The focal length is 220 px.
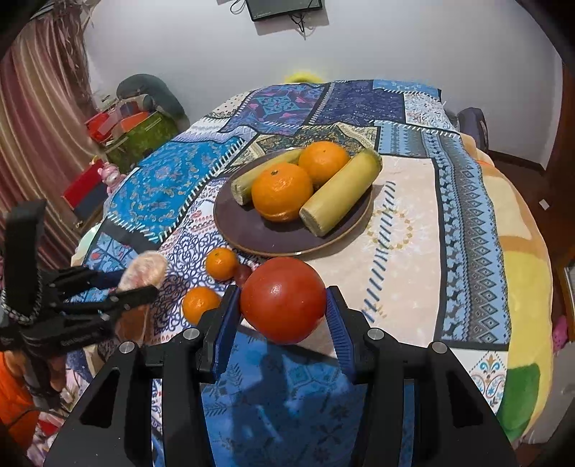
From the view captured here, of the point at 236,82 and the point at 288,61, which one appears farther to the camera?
the point at 236,82

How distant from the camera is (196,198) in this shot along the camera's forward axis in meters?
0.325

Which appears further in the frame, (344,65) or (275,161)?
(344,65)

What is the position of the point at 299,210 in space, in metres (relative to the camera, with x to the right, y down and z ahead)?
(0.019, -0.028, 0.220)

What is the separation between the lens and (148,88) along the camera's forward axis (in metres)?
1.080

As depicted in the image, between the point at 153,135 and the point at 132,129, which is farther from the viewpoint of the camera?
the point at 153,135

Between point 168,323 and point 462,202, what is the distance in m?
0.366

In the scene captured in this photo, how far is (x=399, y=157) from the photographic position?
29.2 cm

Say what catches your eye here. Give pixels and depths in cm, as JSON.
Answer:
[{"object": "cushion", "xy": [158, 95], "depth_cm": 114.4}, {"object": "red tomato", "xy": [282, 300], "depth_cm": 10.4}, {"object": "round table", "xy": [467, 216], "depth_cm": 19.5}, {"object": "dark round plate", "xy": [252, 230], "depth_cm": 25.2}]

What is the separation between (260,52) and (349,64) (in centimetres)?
52.8

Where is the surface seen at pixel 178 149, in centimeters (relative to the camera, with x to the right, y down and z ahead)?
(-23.4, -20.3, 44.1)

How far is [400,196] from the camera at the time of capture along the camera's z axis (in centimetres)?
23.7

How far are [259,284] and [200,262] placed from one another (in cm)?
14.6

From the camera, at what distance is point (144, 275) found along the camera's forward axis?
0.184 metres

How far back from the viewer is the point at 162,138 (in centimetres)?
132.5

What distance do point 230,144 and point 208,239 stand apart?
223mm

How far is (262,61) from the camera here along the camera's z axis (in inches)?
40.47

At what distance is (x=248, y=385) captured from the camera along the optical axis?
0.143 metres
